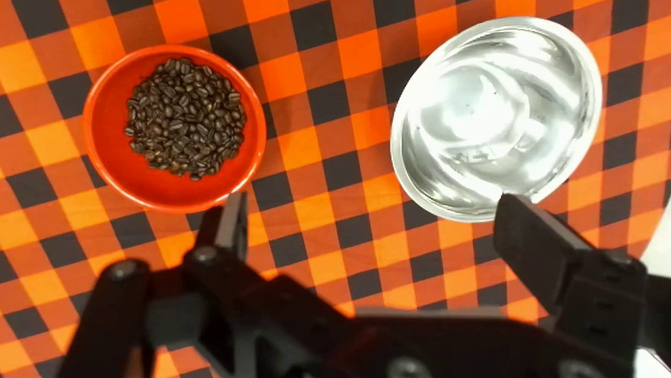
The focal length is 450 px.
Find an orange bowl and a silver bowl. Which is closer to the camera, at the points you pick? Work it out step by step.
Orange bowl: pixel (109, 133), depth ≈ 43.5 cm
Silver bowl: pixel (496, 120), depth ≈ 48.5 cm
Compare the depths: 43.5 < 48.5
Answer: orange bowl
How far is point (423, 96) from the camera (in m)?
0.47
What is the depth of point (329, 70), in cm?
46.0
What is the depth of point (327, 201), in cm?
52.0
